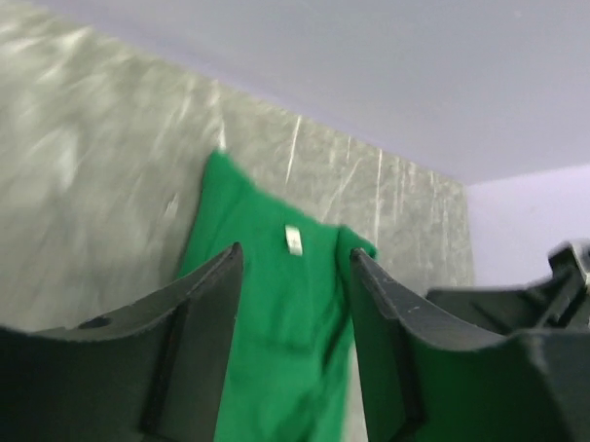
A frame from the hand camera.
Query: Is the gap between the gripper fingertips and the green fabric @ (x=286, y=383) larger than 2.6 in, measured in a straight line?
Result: Yes.
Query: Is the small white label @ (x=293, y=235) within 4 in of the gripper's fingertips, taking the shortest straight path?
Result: No.
